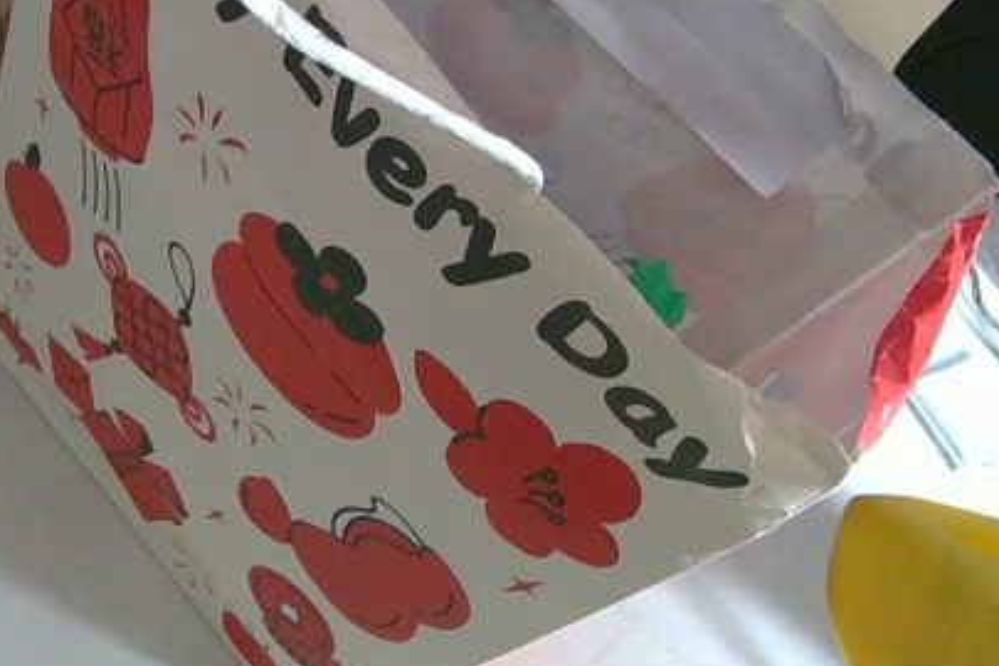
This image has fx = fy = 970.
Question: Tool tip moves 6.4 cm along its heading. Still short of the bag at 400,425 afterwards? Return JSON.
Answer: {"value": true}

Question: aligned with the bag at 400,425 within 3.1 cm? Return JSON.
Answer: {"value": false}

